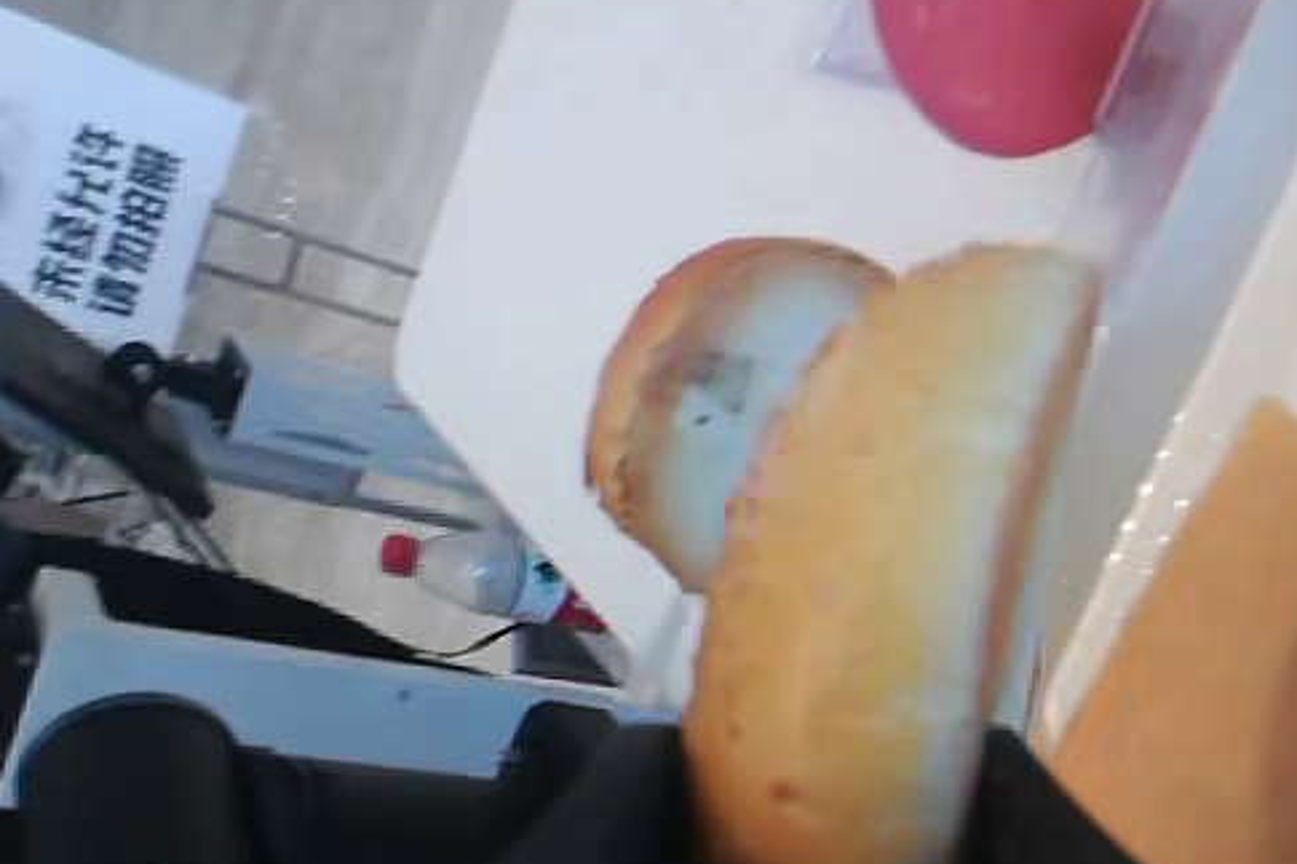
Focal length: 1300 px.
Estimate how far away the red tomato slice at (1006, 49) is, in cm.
30.0
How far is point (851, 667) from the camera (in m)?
0.093
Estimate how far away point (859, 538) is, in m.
0.096
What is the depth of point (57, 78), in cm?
225.2
